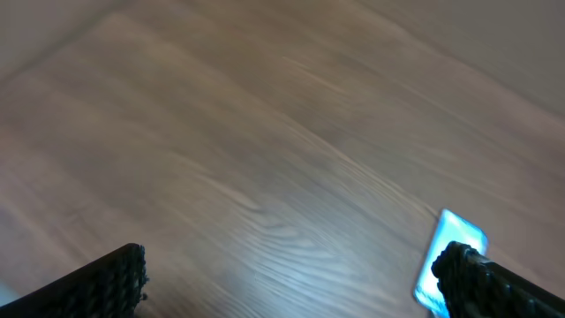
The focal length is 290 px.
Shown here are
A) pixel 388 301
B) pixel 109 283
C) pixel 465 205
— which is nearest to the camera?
pixel 109 283

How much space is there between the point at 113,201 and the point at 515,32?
0.878 m

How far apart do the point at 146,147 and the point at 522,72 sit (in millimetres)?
777

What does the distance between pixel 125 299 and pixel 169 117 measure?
17.06 inches

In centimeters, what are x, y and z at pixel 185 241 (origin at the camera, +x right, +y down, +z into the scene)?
(-13.7, 11.5, 40.2)

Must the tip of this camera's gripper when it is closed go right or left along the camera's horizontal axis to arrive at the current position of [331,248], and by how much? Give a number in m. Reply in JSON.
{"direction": "right", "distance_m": 0.072}

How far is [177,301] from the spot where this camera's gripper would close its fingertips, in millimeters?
343

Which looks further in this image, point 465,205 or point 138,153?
point 465,205

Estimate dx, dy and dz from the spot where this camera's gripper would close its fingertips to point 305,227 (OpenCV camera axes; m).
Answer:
(0.035, 0.069, 0.339)

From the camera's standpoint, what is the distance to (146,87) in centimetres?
49.5

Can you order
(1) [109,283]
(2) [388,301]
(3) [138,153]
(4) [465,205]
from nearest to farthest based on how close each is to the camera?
(1) [109,283] < (2) [388,301] < (3) [138,153] < (4) [465,205]

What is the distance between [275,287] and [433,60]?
1.872ft

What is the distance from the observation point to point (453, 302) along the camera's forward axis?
0.086m

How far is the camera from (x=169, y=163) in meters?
0.445

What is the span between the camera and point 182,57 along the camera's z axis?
0.532m

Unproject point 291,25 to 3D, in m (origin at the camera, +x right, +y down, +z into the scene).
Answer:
(0.018, -0.285, 0.607)

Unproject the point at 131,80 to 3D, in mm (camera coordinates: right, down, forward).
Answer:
(-264, -137, 497)

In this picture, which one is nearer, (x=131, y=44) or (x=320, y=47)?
(x=131, y=44)

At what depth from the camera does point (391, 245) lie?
17.42 inches

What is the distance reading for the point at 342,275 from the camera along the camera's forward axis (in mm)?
413

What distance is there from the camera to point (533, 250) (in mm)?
474

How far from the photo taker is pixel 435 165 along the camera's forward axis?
51.4cm

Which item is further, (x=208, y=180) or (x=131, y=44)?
(x=131, y=44)

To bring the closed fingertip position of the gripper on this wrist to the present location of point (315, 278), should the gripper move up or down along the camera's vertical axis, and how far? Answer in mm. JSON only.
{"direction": "down", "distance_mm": 135}

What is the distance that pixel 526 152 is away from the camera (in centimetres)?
55.9

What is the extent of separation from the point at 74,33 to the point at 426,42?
2.345 ft

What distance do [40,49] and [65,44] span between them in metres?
0.039
